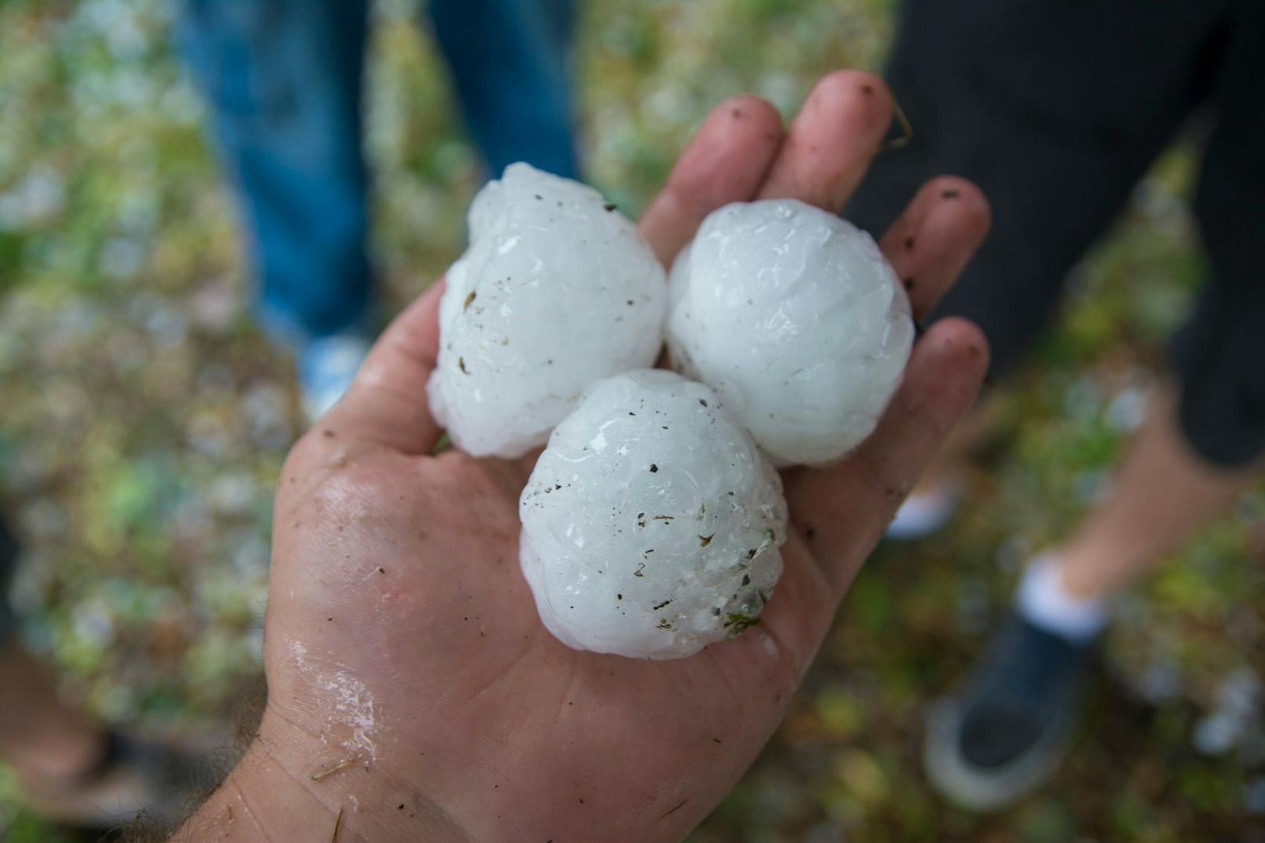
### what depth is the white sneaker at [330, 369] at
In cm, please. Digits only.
111.3

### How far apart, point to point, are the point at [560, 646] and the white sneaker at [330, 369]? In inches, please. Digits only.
21.3

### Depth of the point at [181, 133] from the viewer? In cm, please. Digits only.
131.5

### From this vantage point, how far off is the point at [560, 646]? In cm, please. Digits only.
66.0

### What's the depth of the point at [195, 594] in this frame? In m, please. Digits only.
1.060

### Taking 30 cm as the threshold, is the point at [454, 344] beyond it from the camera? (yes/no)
yes

